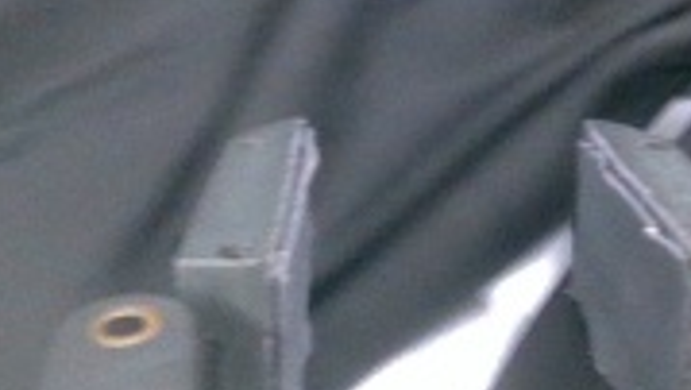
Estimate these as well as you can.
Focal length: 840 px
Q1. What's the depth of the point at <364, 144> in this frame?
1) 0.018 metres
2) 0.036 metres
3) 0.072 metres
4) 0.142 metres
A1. 4) 0.142 metres

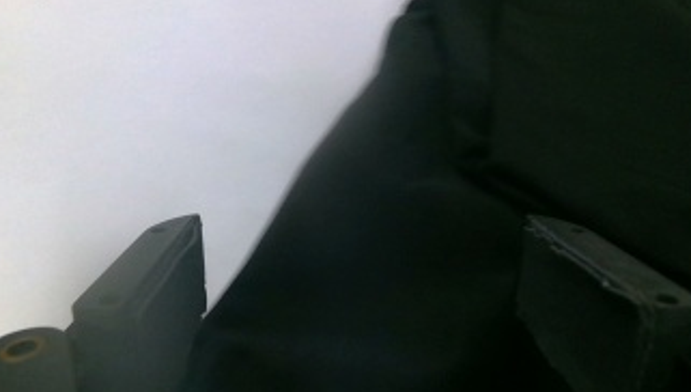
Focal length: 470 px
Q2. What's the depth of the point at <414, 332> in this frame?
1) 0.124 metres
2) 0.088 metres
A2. 1) 0.124 metres

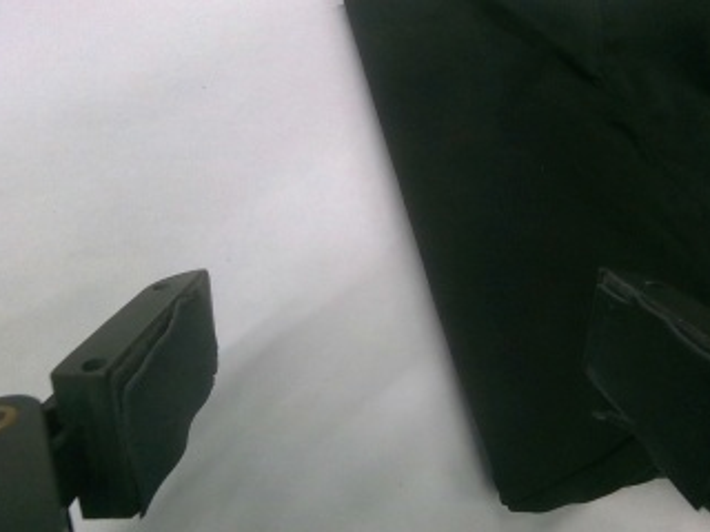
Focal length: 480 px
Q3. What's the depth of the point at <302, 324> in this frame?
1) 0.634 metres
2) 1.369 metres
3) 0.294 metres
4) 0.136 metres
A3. 4) 0.136 metres

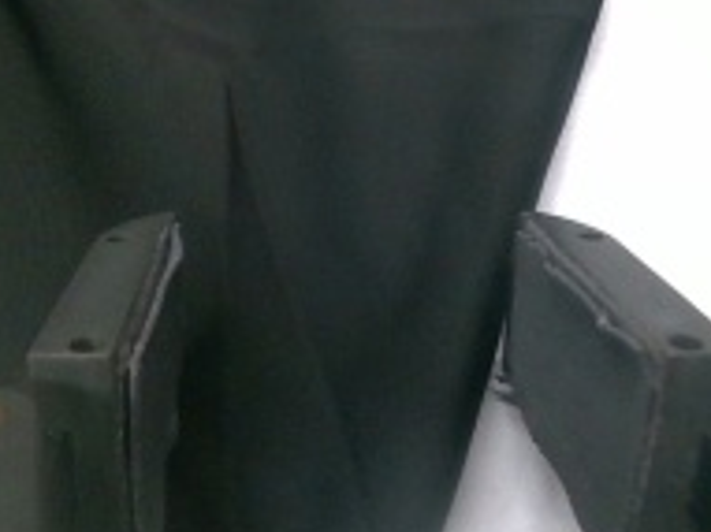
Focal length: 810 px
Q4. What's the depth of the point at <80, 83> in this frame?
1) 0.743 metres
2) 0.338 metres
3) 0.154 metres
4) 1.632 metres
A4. 3) 0.154 metres

